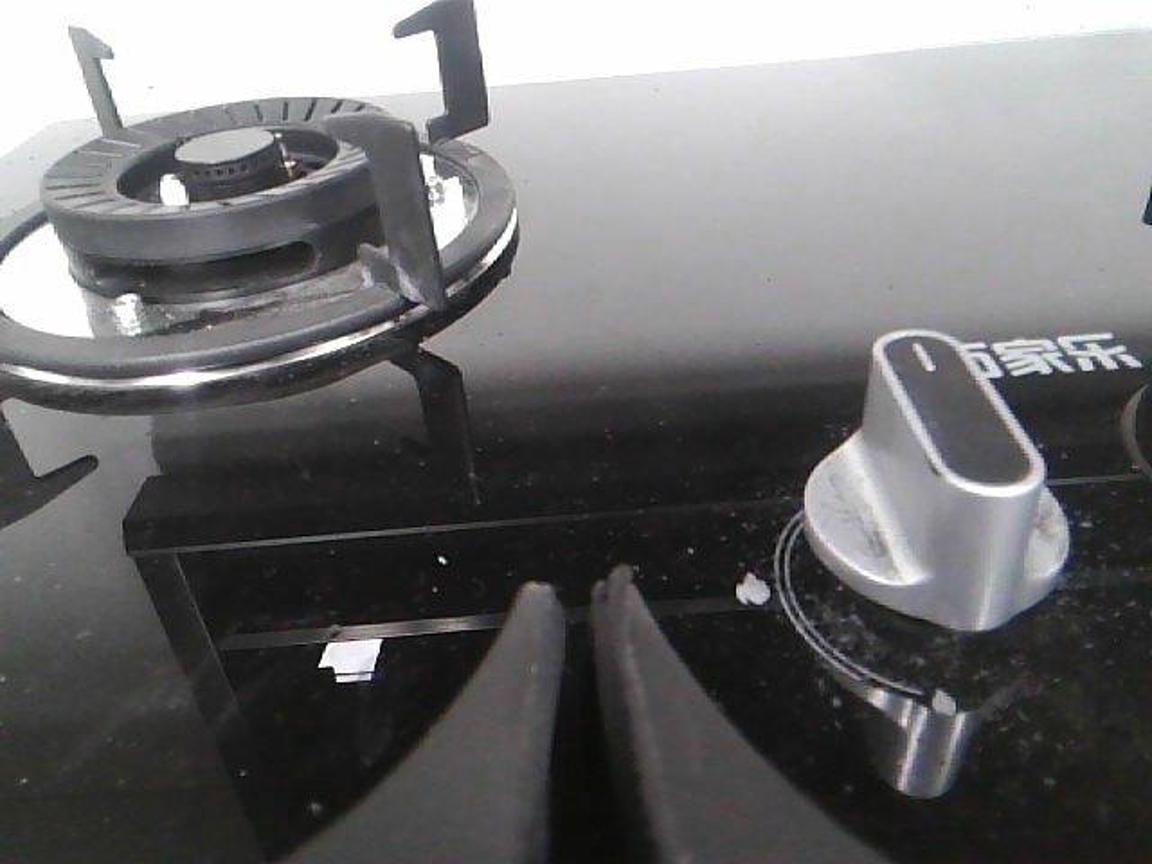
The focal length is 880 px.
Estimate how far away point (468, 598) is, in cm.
17.5
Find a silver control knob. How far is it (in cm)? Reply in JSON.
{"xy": [936, 476], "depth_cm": 13.4}
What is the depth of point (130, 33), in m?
0.529
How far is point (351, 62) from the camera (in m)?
0.547
